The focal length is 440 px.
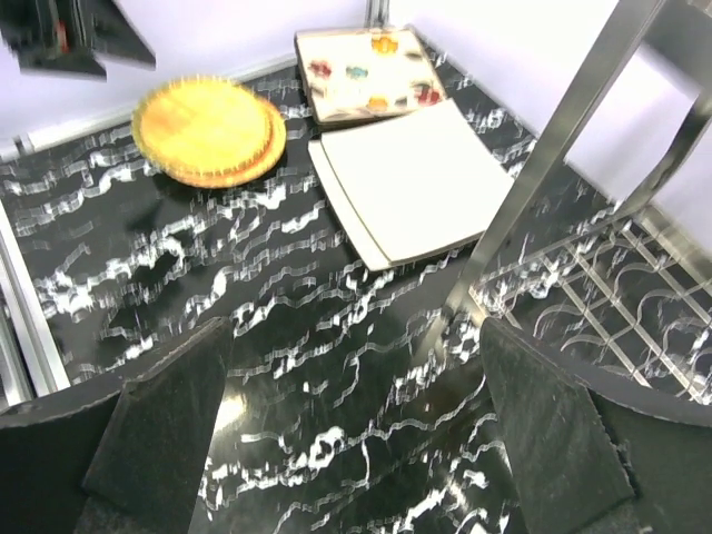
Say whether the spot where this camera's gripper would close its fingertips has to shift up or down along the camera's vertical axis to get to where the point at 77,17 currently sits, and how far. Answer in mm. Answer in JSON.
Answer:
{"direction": "up", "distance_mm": 245}

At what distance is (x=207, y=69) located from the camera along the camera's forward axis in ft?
2.359

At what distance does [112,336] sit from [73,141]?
0.314 meters

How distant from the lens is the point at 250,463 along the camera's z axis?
0.413 m

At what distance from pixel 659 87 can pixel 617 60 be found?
1.205 feet

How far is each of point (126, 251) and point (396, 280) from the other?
0.326 m

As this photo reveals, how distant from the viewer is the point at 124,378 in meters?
0.092

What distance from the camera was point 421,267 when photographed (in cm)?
54.1

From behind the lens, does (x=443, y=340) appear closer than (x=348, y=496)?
No

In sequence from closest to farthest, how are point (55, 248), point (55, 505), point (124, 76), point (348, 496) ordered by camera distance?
point (55, 505)
point (348, 496)
point (55, 248)
point (124, 76)

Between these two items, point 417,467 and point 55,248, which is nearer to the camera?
point 417,467

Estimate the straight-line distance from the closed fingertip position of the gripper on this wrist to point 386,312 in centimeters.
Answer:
35.9

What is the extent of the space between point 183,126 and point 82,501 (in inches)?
23.85

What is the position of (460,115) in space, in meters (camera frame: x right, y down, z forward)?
(0.145, -0.228, 0.632)

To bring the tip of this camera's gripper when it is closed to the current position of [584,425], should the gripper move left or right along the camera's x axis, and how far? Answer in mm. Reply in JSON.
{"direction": "right", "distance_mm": 44}

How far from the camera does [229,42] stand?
0.717 metres

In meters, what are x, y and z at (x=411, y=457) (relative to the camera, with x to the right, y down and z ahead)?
(0.050, 0.183, 0.427)

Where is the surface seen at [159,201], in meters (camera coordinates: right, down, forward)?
(-0.259, -0.090, 0.559)

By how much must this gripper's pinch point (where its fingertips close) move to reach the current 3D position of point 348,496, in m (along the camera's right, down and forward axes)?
(-0.009, 0.191, 0.256)

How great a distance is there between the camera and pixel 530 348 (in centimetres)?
11.0

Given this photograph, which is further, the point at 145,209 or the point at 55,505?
the point at 145,209

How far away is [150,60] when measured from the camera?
454 mm

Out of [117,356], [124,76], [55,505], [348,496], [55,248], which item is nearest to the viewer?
[55,505]

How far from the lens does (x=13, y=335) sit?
0.459 meters

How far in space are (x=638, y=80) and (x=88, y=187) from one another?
0.703 meters

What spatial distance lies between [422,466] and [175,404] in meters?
0.373

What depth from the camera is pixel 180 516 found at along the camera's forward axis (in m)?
0.107
